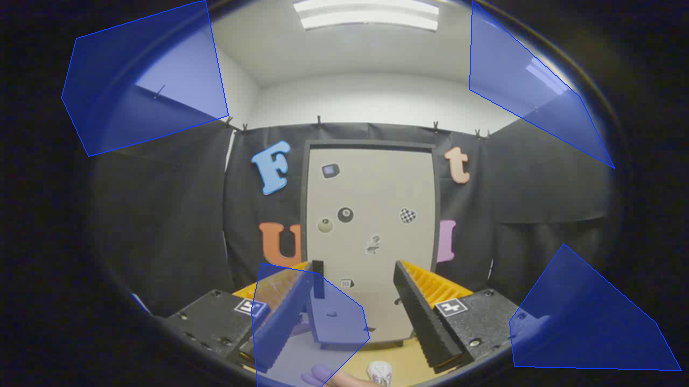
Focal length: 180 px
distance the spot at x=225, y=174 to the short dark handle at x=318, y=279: 41.4 inches
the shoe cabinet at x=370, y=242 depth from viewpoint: 16.9 inches
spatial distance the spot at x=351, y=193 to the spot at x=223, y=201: 38.4 inches
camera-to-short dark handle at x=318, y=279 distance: 16.7 inches
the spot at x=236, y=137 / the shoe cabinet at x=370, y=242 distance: 50.4 inches
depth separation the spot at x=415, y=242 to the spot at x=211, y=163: 16.9 inches
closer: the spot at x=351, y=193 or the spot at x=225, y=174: the spot at x=351, y=193
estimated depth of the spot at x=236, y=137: 41.1 inches
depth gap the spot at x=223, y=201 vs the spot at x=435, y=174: 20.2 inches
